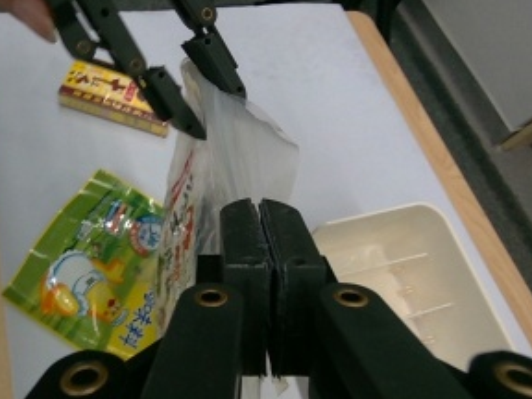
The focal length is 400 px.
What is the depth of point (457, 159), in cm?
135.7
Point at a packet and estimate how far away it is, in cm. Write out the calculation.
Position in the image: (78, 287)
Edges: (65, 336), (155, 201)
Size in pixels = √((155 − 65)² + (336 − 201)²) = 162 px
Real size ≈ 14.2 cm
Depth = focal length × real size ÷ size in pixels = 400 × 14.2 ÷ 162 = 35.1 cm
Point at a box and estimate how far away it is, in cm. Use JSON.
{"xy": [392, 250], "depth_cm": 41.7}
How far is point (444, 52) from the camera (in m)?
1.504
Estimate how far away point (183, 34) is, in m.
0.517
